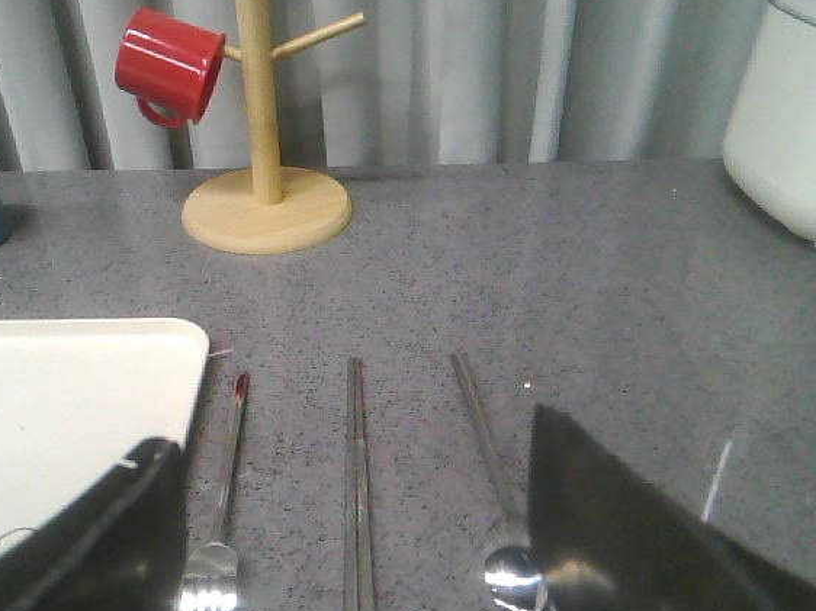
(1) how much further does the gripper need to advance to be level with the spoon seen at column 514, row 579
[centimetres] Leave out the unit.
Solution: 16.7
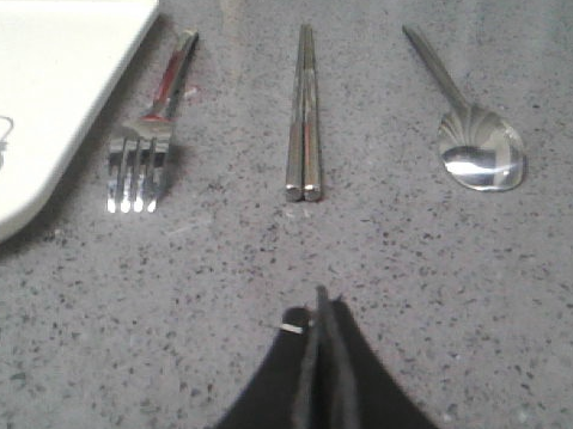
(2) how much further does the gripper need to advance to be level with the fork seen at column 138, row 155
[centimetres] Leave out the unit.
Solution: 13.2
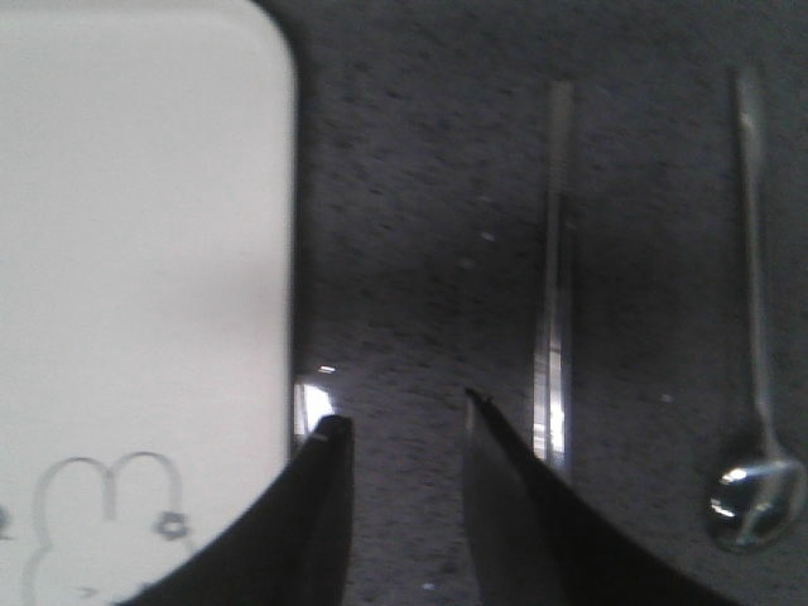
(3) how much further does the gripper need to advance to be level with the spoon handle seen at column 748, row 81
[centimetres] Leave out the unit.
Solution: 13.9
